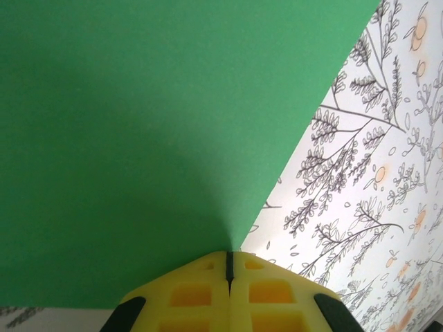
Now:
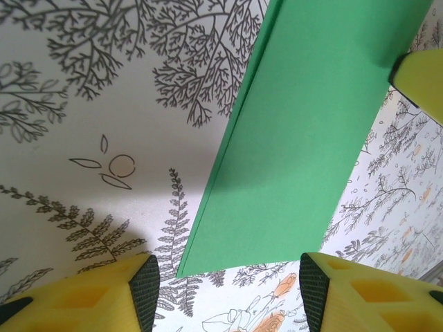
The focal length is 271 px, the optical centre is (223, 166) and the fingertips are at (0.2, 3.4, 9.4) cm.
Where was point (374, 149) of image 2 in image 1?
[286, 199]
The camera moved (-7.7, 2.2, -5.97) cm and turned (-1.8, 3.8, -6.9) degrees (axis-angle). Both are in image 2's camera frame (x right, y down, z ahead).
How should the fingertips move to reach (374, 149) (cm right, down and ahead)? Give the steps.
Same point in image 1: (286, 199)
Lens distortion: small
Without the rotation = (286, 199) rotated by (1.8, -3.8, 6.9) degrees = (263, 196)
Disparity in x = 263 - 374 = -111 px
Pixels from centre = 263 - 223 = 40 px
Depth = (focal length * move right - pixels from centre * move ahead) / disparity = (271 * (-7.7) - 40 * (-5.97)) / (-111) = (-2086.7 - (-238.8)) / (-111) = -1847.9 / (-111) = 16.6 cm
Right of the camera = (x - centre x) * depth / focal length = (374 - 223) * 16.6 / 271 = 9.2 cm
Down from the camera = (y - centre y) * depth / focal length = (149 - 166) * 16.6 / 271 = -1.0 cm
Offset = (right, down, depth) - fingertips = (9.2, -1.0, 16.6) - (0.2, 3.4, 9.4) = (9.0, -4.4, 7.2) cm
Between the fingers? no
